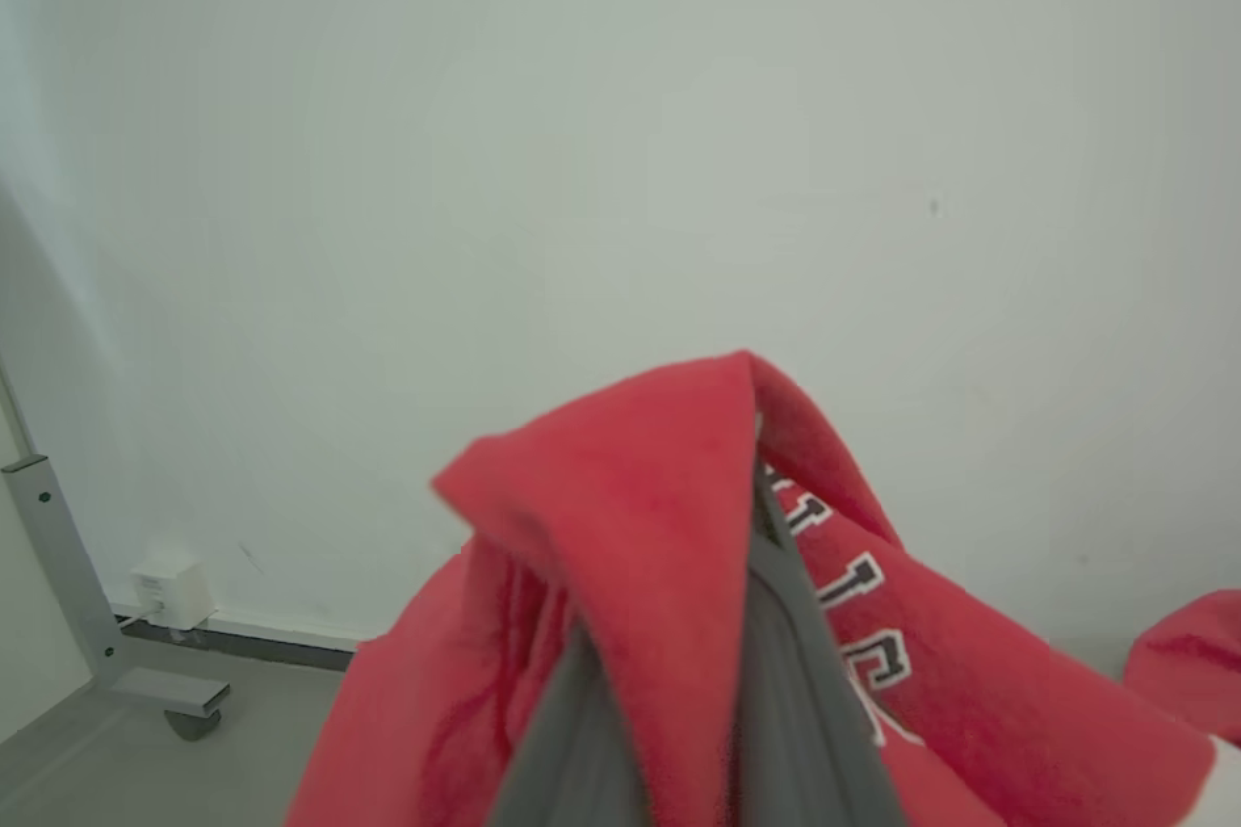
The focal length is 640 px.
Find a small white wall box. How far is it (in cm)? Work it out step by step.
Pixel: (172, 592)
Edge pixels: (161, 560), (185, 630)
Size in pixels = √((185 - 161)² + (630 - 560)²) = 74 px
Real size ≈ 10.4 cm
Distance from the camera = focal length × real size / size in pixels = 640 × 10.4 / 74 = 89.9 cm
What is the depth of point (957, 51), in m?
0.50
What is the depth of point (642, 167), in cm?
58.3
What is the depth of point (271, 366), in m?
0.76
